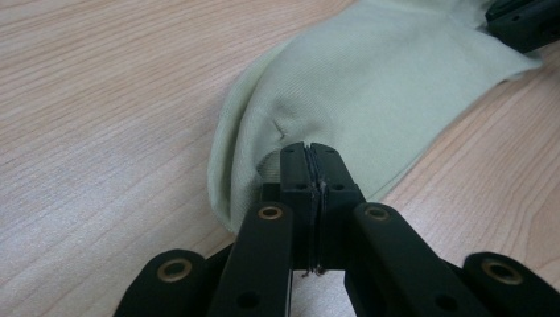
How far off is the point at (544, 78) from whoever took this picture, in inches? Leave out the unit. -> 6.4
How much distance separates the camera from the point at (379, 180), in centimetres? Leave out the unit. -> 10.3
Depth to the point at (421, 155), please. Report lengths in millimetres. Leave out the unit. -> 128
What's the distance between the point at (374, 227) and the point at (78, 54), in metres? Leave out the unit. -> 0.131
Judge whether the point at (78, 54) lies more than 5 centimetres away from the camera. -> yes
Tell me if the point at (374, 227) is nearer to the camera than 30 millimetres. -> no
